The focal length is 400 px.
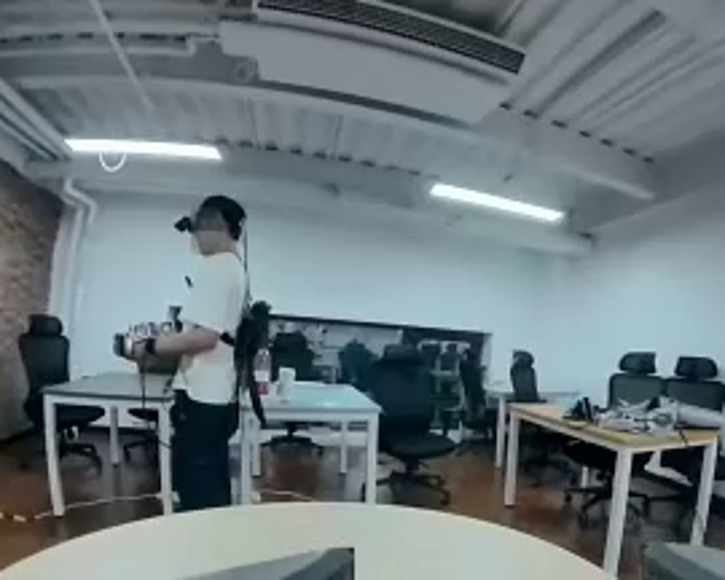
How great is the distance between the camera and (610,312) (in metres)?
3.646

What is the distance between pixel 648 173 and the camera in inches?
121.29

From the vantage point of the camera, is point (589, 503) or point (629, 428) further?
point (589, 503)

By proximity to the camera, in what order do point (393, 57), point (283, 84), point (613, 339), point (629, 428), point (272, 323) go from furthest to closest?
1. point (272, 323)
2. point (613, 339)
3. point (283, 84)
4. point (393, 57)
5. point (629, 428)

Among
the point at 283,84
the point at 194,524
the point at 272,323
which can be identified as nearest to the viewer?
the point at 194,524

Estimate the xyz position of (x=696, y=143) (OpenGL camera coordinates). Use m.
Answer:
(2.651, 1.373, -2.580)

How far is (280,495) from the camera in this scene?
2.730 meters

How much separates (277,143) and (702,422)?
14.226 feet

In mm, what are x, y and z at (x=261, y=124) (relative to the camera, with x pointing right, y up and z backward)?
(-972, 1521, -3877)

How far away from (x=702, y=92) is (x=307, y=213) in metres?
3.844

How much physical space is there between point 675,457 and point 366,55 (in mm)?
3232

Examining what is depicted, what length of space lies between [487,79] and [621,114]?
4.192ft

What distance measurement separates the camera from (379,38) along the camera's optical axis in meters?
2.068

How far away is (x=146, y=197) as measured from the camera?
4.417 m

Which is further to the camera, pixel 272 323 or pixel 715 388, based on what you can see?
pixel 272 323

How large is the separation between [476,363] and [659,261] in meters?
2.358

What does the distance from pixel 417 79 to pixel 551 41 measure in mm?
849

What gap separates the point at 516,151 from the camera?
2991 mm

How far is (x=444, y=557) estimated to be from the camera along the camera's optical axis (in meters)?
0.619

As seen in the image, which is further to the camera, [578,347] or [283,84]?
[578,347]

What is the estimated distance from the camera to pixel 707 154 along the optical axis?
2525mm

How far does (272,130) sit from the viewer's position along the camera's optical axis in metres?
3.971

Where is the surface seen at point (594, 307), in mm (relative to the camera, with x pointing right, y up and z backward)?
(2491, -136, -3914)
